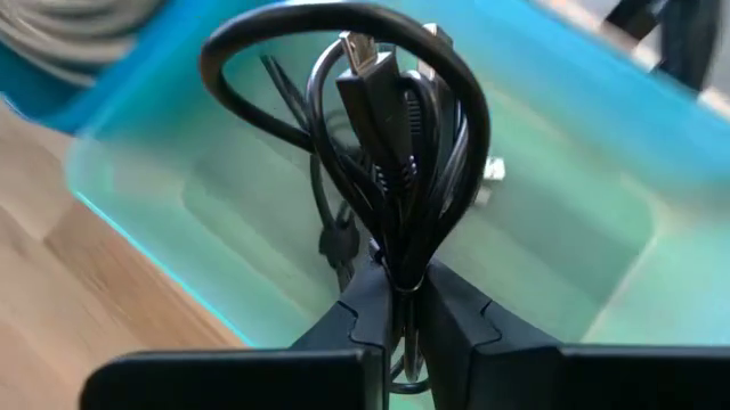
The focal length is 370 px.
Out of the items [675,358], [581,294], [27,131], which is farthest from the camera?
[27,131]

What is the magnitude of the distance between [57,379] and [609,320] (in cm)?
31.4

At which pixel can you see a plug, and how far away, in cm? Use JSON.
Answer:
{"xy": [363, 57], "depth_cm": 7.5}

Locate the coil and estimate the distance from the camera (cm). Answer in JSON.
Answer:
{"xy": [399, 256], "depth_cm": 8.9}

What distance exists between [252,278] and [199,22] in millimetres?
137

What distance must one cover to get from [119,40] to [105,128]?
0.09m

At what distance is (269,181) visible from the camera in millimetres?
226

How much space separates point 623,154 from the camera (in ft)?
0.66

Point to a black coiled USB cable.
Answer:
(388, 126)

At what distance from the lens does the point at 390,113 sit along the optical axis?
8.3 cm

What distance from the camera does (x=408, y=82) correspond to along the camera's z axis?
3.30 inches

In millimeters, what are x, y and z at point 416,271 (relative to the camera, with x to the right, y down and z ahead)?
(11, 16, 88)

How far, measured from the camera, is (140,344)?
21.4cm

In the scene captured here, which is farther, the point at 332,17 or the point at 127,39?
the point at 127,39

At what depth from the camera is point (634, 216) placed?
0.21m

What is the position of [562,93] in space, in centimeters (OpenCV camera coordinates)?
(10.0, -5.9, 19.3)

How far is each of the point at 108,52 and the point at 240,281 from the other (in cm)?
15.6

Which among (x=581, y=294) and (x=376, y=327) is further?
(x=581, y=294)

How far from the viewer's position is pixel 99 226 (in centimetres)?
22.9

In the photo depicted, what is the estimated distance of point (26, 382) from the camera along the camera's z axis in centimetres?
21.4
